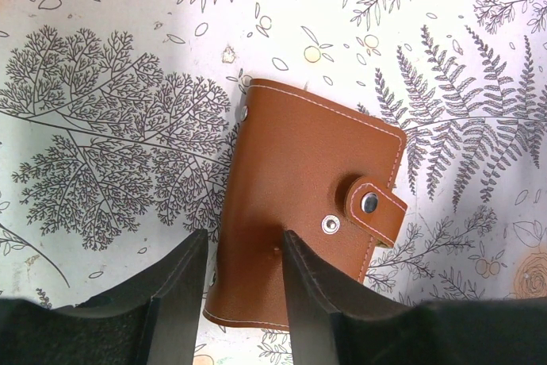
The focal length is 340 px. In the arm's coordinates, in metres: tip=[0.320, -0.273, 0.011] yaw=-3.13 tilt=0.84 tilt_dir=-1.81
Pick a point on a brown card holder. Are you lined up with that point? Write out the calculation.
Brown card holder: pixel (319, 152)
Where the gripper would land if lowered vertically: (244, 236)
Error right in the picture ≈ 0.032 m
Error up in the picture ≈ 0.037 m
Picture right, in the arm's axes = (cos(yaw), sin(yaw)) = (cos(-3.13), sin(-3.13)) = (-1.000, -0.012)
Picture up, in the arm's axes = (-sin(yaw), cos(yaw)) = (0.012, -1.000)
Move = error right * picture right + error up * picture up = 0.032 * (-1.000, -0.012) + 0.037 * (0.012, -1.000) = (-0.032, -0.037) m
Target = tip + move = (0.320, -0.273) + (-0.032, -0.037) = (0.288, -0.310) m
Length of the move = sqrt((-0.032)^2 + (-0.037)^2) = 0.049 m
Lined up (within 0.02 m)? 0.049 >= 0.02, so no
